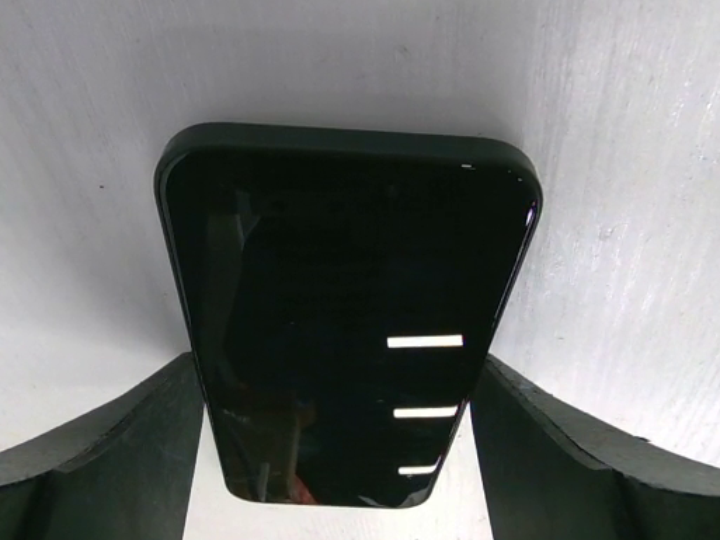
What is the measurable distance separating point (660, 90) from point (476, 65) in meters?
0.031

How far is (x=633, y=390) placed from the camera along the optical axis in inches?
5.88

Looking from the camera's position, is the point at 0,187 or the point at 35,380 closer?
the point at 0,187

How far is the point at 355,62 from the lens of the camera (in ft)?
0.296

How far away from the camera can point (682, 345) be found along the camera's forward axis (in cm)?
13.6

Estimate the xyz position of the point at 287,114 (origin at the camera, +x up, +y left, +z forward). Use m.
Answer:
(0.027, 0.013, 0.096)

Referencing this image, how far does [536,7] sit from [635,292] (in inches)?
2.71

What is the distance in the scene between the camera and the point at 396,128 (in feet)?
0.321

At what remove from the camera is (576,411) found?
0.100 meters

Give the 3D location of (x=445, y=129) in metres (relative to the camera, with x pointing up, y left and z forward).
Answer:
(0.024, -0.015, 0.098)

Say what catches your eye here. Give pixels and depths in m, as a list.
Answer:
- phone (350, 313): 0.114 m

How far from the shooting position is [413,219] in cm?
9.8

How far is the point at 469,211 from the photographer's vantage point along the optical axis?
97 mm

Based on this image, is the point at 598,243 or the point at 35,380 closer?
the point at 598,243

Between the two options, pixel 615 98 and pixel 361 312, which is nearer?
pixel 615 98

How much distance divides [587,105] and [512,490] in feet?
0.240

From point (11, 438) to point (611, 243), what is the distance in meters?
0.194

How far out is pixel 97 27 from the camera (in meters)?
0.087
